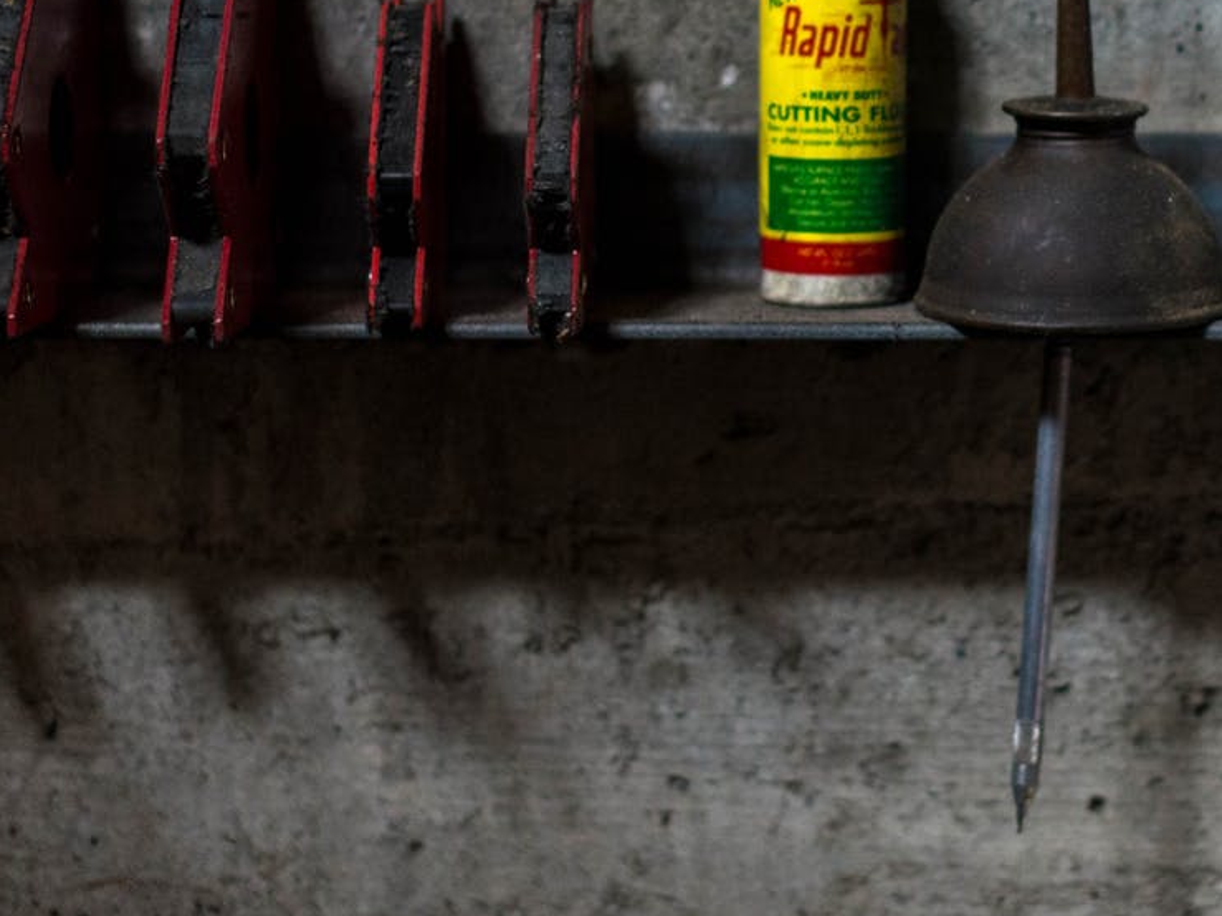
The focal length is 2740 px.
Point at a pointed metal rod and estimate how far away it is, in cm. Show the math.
Position in the image: (1042, 574)
Edges: (1017, 822), (1062, 338)
Apparent span = √((1062 - 1017)² + (822 - 338)²) = 486 px
True span ≈ 13.3 cm
Depth = focal length · true span / apparent span = 2740 · 13.3 / 486 = 75.0 cm
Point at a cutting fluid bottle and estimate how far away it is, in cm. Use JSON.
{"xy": [834, 75], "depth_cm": 76.2}
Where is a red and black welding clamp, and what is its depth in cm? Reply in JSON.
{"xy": [215, 121], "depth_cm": 73.6}
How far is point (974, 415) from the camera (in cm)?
82.0
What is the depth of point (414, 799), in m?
0.826
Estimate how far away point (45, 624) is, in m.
0.827
